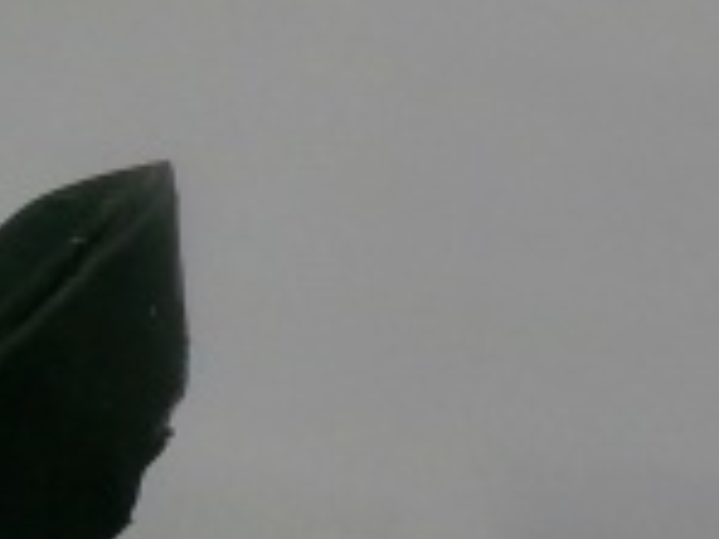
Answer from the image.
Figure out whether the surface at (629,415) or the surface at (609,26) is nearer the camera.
surface at (629,415)
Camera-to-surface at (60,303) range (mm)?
76
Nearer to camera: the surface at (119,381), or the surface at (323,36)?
surface at (119,381)
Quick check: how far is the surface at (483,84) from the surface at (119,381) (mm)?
200
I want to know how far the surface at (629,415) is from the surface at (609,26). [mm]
135
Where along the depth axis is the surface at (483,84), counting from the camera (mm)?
270
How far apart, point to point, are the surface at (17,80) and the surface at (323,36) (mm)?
78
